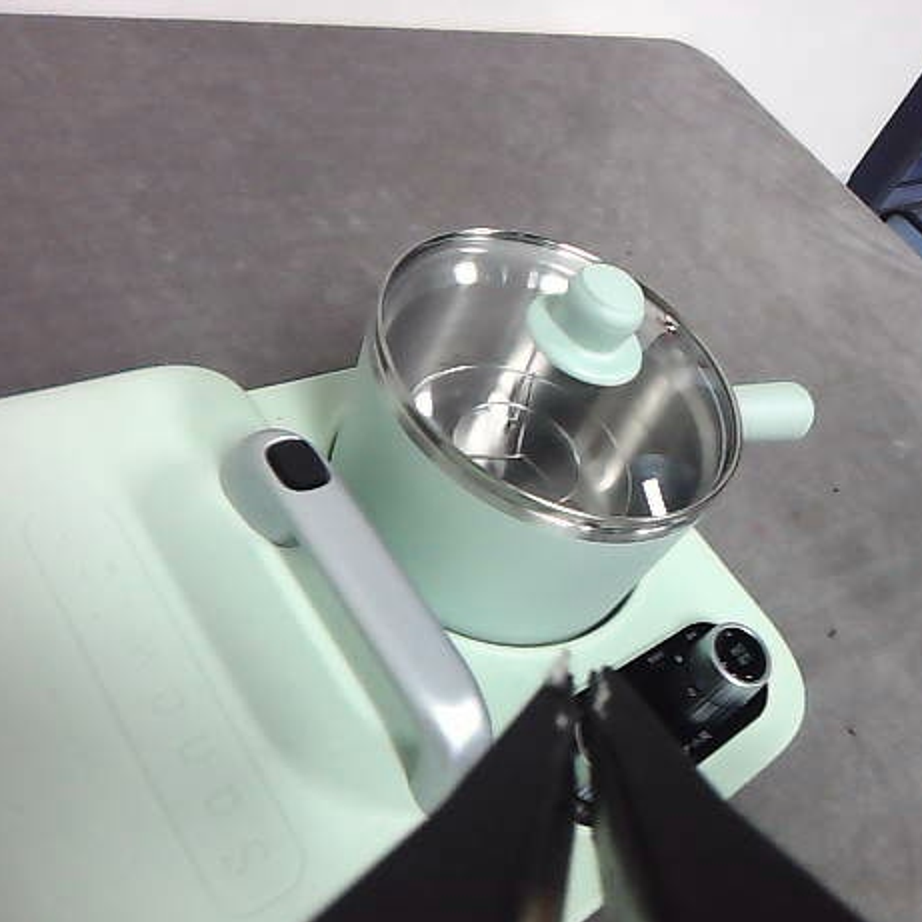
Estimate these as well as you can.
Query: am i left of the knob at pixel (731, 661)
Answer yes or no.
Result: Yes.
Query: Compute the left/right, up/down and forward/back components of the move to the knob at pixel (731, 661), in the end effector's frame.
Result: 6.4 cm to the right, 14.2 cm down, 24.0 cm forward.
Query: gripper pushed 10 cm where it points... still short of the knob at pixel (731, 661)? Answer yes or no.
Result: Yes.
